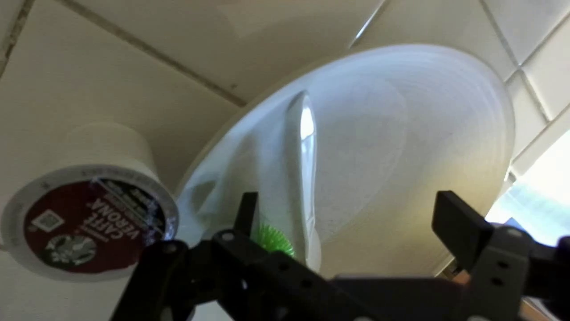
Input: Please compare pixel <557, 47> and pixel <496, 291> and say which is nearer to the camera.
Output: pixel <496, 291>
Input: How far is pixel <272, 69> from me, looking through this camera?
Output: 15.1cm
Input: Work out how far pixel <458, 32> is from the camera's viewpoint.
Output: 17.7cm
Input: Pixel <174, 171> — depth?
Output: 16.0cm
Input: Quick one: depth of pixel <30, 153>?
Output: 13.2cm
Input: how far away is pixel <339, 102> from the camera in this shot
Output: 16.3cm
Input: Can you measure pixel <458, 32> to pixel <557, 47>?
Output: 8.7cm
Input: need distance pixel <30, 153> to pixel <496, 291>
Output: 16.7cm
